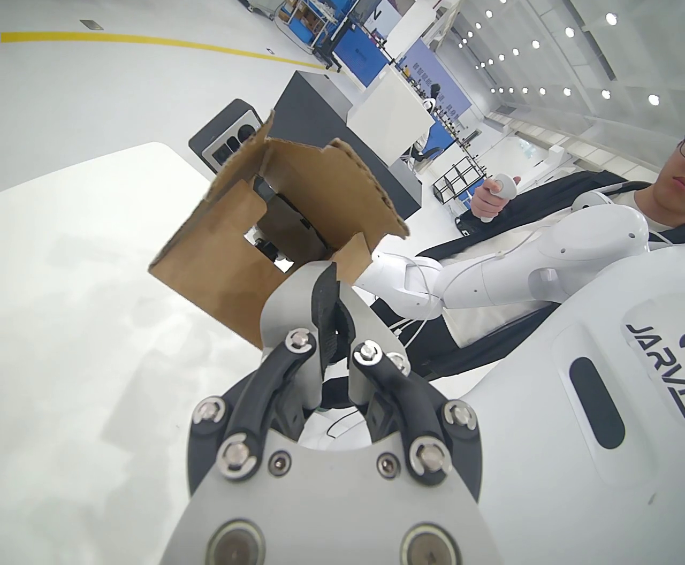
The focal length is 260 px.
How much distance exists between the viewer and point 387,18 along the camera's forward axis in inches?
201.75

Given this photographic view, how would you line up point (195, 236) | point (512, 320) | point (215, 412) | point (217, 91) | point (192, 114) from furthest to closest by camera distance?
point (217, 91)
point (192, 114)
point (512, 320)
point (195, 236)
point (215, 412)

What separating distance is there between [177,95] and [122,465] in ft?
7.852

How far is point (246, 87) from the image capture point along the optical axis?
2582 millimetres

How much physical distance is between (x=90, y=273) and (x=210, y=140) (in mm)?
361

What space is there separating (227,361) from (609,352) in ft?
1.692

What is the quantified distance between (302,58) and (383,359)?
6.130m

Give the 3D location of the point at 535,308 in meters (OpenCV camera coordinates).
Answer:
(0.503, 0.057, 0.619)

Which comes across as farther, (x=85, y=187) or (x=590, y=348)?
(x=85, y=187)

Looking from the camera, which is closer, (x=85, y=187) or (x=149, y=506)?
(x=149, y=506)

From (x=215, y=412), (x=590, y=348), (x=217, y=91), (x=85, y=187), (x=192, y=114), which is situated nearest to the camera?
(x=215, y=412)

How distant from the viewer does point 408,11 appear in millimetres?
5044

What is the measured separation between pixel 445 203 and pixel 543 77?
134.48 inches

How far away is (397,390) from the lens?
0.248 ft

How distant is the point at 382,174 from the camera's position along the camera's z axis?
3.510 feet

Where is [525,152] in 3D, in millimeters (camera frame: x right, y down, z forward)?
(4315, -3020, 5498)

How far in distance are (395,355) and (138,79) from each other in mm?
2495

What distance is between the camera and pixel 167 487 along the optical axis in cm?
33.7

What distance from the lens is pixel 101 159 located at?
0.505 metres

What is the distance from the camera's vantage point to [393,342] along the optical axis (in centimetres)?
9.6

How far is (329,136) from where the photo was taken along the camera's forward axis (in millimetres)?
1037

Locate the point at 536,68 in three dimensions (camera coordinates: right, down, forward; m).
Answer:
(4.388, -4.733, 5.029)

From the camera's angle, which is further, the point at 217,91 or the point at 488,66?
the point at 488,66
